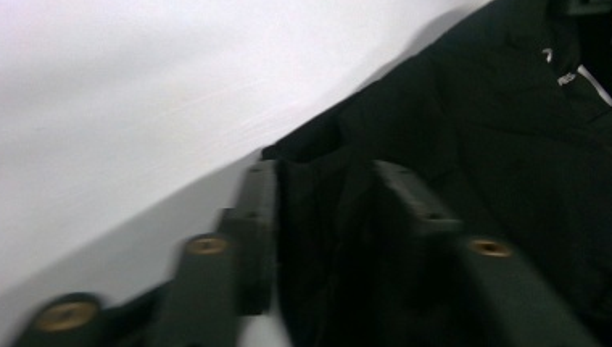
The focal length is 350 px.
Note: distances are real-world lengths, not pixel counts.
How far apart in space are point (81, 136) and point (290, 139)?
0.06 metres

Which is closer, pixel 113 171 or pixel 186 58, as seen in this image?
pixel 113 171

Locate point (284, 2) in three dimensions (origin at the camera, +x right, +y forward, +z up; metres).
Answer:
(-0.010, 0.163, 0.081)

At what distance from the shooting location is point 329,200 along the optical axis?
0.11 metres

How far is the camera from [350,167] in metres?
0.13

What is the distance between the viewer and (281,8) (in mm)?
160

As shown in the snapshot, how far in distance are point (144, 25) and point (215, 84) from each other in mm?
31

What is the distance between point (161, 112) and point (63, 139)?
28 millimetres

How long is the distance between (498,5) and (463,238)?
24.7 cm

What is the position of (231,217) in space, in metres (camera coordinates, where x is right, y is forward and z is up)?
(-0.017, 0.080, -0.010)

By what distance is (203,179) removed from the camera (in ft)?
0.35

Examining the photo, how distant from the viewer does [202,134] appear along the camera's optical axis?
0.11 metres

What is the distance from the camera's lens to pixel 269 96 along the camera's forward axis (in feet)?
0.44

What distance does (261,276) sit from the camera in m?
0.07

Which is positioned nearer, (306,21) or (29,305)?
(29,305)

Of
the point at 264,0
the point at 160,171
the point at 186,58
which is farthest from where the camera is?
the point at 264,0

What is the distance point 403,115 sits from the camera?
17.9 cm

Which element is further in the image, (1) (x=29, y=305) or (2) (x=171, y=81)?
(2) (x=171, y=81)

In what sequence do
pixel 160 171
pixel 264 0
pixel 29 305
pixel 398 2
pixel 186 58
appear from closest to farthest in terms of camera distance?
pixel 29 305, pixel 160 171, pixel 186 58, pixel 264 0, pixel 398 2

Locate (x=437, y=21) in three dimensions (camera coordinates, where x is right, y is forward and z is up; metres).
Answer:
(0.092, 0.247, 0.107)

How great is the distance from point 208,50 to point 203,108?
26 millimetres

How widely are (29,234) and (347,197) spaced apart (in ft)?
0.27

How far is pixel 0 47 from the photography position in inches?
3.60
